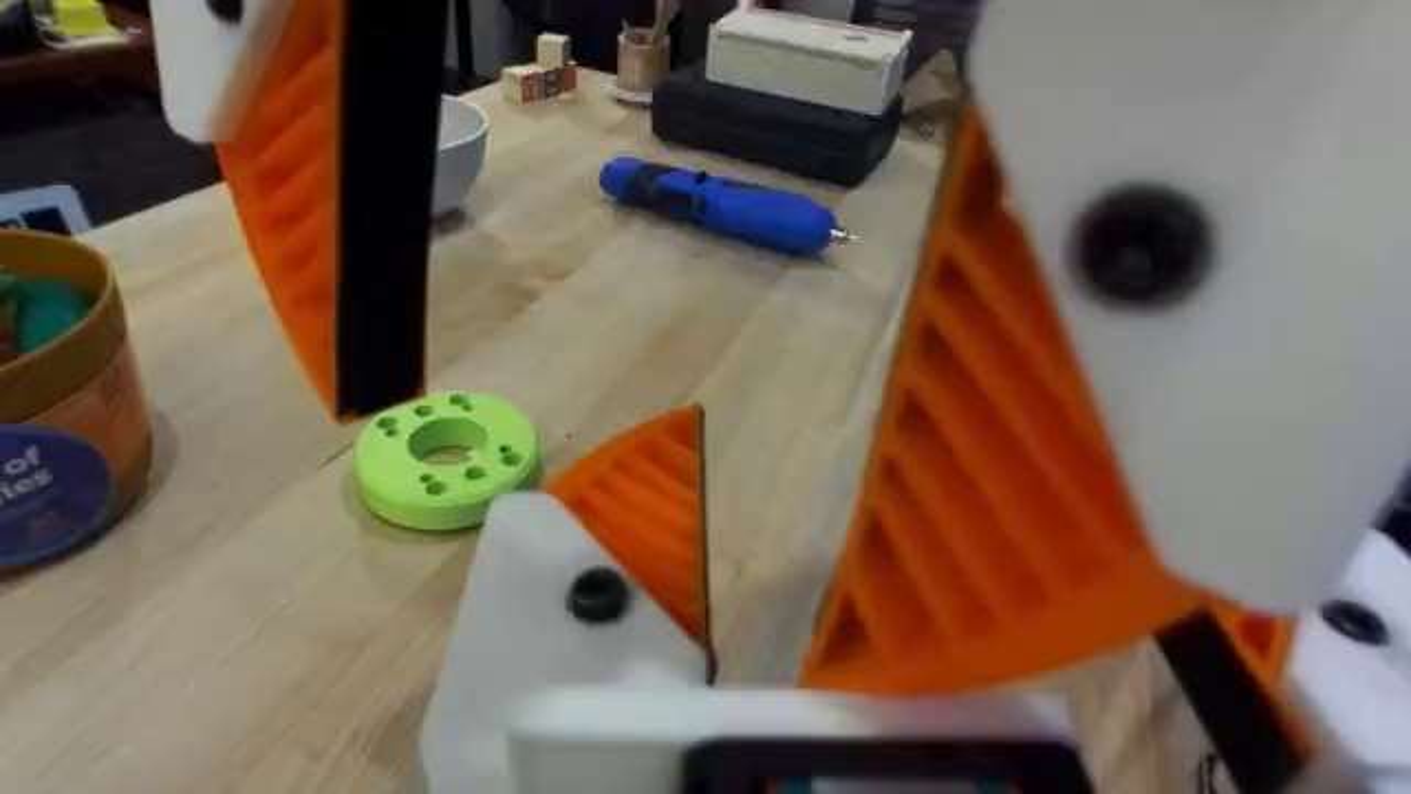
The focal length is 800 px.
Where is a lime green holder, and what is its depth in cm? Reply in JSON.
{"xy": [448, 448], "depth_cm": 41.8}
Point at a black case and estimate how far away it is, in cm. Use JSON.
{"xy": [821, 142], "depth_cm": 77.2}
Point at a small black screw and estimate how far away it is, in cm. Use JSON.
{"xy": [600, 594], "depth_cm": 11.7}
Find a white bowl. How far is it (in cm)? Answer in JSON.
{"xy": [464, 117], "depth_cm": 65.7}
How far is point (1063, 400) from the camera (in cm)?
9.8
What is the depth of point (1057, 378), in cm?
9.6
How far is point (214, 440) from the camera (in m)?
0.41
